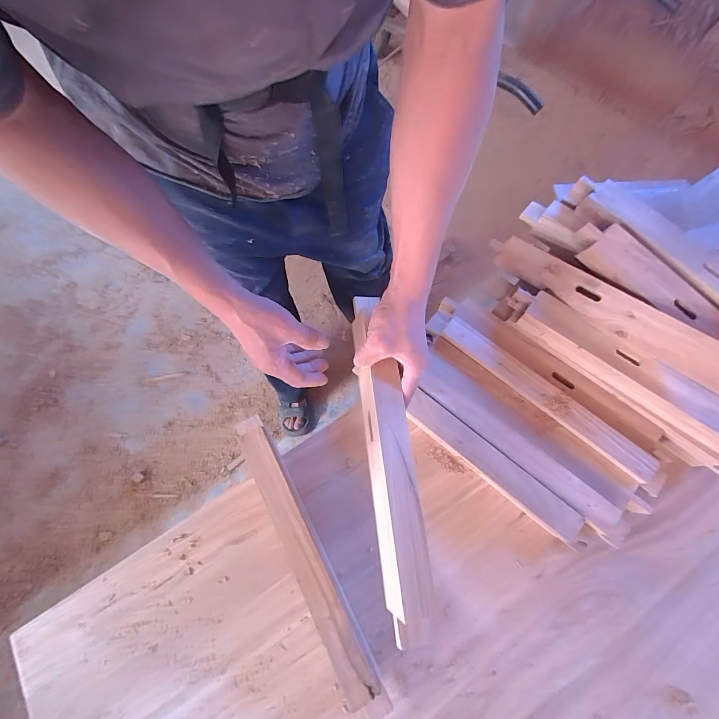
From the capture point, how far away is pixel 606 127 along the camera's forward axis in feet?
5.57

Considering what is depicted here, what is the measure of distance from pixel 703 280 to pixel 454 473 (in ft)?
1.46

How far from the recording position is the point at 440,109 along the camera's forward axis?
308mm

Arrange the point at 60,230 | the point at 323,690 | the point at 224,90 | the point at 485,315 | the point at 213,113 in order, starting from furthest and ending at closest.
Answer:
the point at 60,230, the point at 485,315, the point at 323,690, the point at 213,113, the point at 224,90

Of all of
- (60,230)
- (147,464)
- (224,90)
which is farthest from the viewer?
(60,230)

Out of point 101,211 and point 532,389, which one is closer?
point 101,211

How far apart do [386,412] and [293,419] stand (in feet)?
2.44

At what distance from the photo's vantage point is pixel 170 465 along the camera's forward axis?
1.10m

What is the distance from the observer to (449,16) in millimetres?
270

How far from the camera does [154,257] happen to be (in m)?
0.34

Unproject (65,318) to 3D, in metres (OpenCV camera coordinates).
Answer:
(-1.129, -0.156, 1.300)

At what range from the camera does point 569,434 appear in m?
0.49

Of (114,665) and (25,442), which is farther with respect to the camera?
(25,442)

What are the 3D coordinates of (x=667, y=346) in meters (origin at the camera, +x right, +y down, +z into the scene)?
(0.409, -0.017, 0.450)

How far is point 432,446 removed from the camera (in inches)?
20.71

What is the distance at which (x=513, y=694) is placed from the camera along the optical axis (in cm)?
41.8

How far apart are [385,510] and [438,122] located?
391mm

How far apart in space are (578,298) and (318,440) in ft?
1.49

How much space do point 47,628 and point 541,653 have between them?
653 millimetres

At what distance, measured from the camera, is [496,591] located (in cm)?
46.0

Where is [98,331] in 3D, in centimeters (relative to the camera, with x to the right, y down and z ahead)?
(-98.7, -10.4, 128.0)

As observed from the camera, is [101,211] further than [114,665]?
No

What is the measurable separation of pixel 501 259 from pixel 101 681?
82.8 cm
